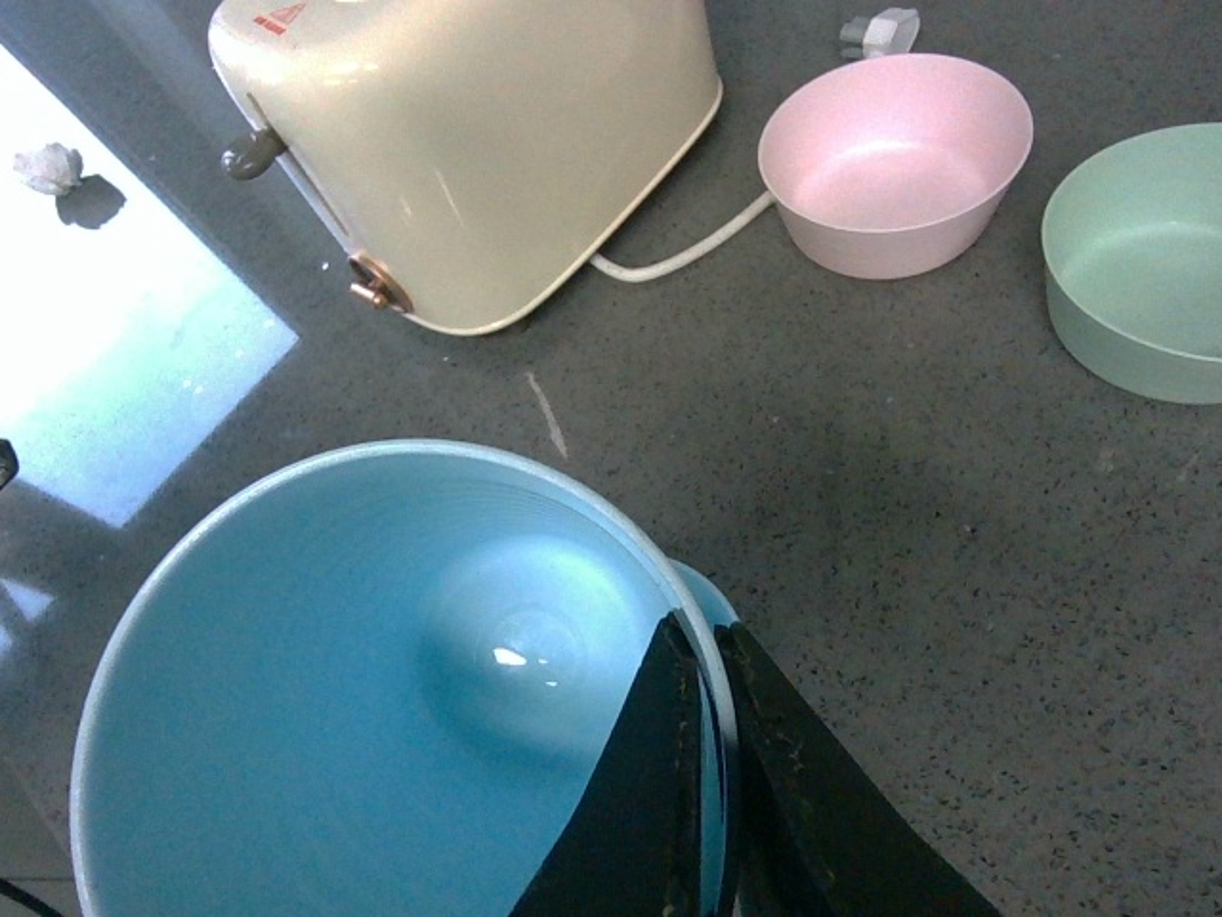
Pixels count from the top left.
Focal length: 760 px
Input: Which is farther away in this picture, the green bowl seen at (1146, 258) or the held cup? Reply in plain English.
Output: It's the green bowl.
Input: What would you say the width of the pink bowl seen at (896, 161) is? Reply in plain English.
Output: I'd say 0.114m.
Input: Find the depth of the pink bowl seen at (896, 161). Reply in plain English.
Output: The depth is 0.380m.
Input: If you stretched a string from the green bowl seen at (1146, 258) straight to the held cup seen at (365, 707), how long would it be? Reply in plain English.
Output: 0.353m
